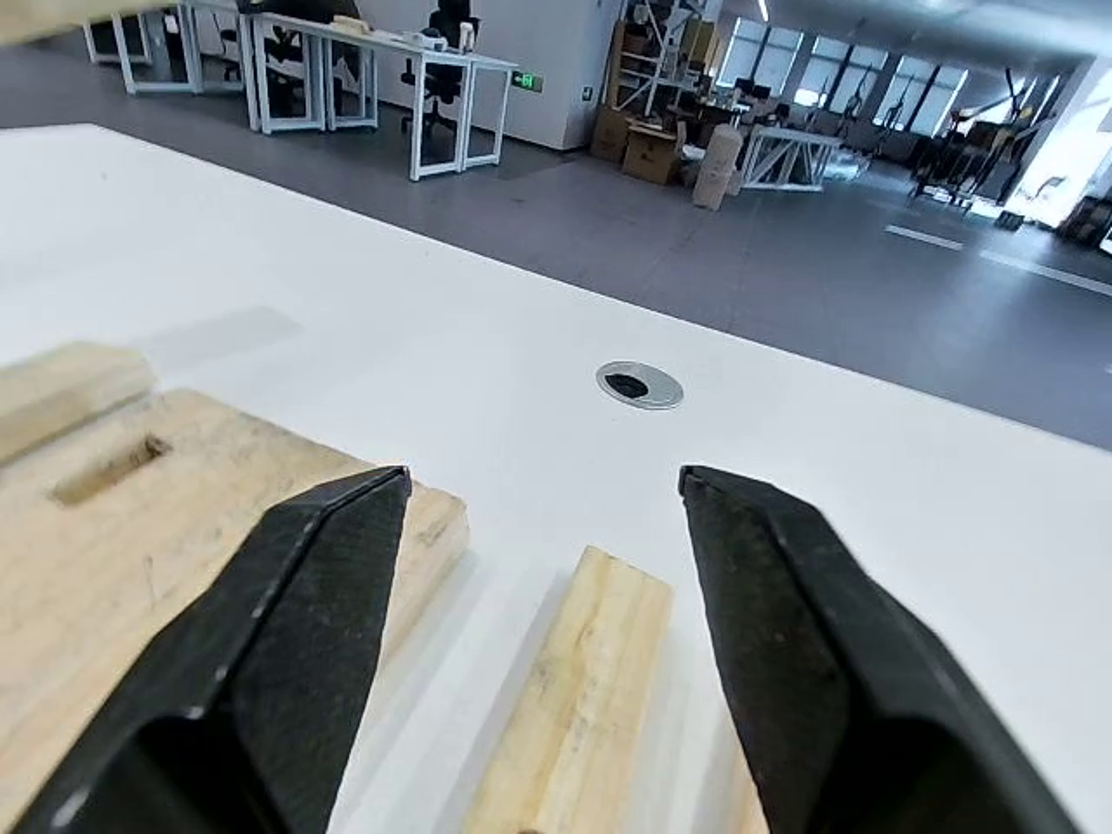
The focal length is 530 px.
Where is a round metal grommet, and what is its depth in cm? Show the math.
Pixel: (643, 386)
Opposite edges: (598, 371), (681, 399)
Size in the image = sqrt((681 - 598)^2 + (399 - 371)^2) = 88 px
Physical size ≈ 5.7 cm
Depth = focal length * physical size / size in the image = 530 * 5.7 / 88 = 34.3 cm
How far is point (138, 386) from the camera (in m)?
0.245
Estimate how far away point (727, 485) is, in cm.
8.6
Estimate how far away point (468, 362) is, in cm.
33.5
